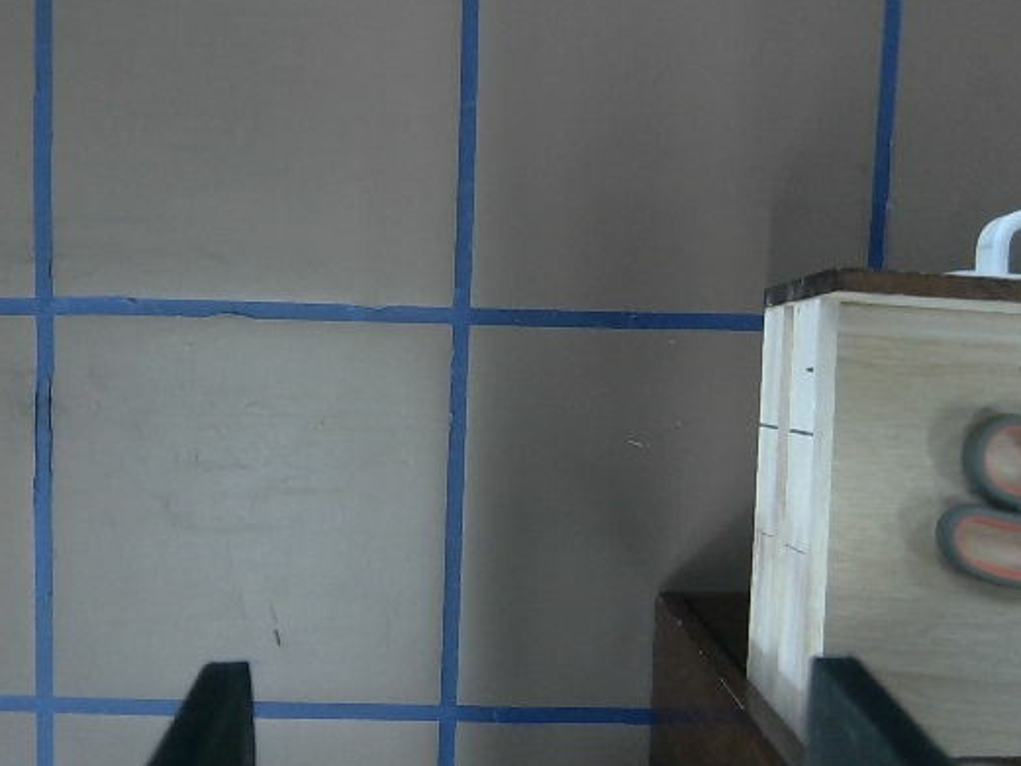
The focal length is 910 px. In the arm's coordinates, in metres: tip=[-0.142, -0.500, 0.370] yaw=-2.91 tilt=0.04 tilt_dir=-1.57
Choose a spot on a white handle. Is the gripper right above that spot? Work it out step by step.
White handle: at (1000, 232)
Going straight down, the gripper lands at: (469, 411)
Offset right in the image ≈ 0.224 m
Offset up in the image ≈ 0.092 m
Image right, in the arm's axes = (cos(yaw), sin(yaw)) = (cos(-2.91), sin(-2.91)) = (-0.973, -0.230)
Image up, in the arm's axes = (-sin(yaw), cos(yaw)) = (0.230, -0.973)
Move = offset right × image right + offset up × image up = 0.224 × (-0.973, -0.230) + 0.092 × (0.230, -0.973) = (-0.197, -0.141) m
Goal = tip + move = (-0.142, -0.500) + (-0.197, -0.141) = (-0.339, -0.641) m
Distance to move = √((-0.197)² + (-0.141)²) = 0.242 m
Lined up (within 0.02 m)? 0.242 ≥ 0.02, so no
